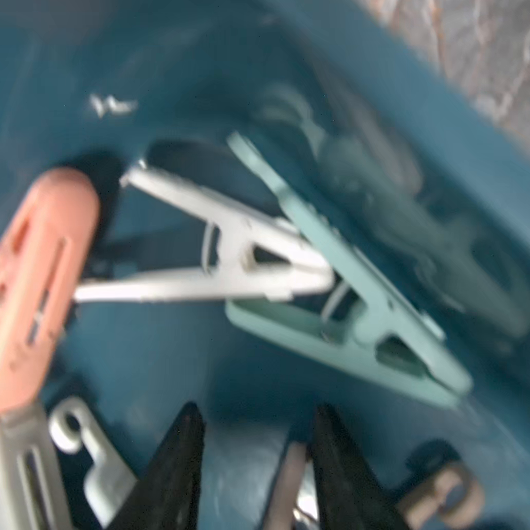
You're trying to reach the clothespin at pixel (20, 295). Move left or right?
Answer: Left.
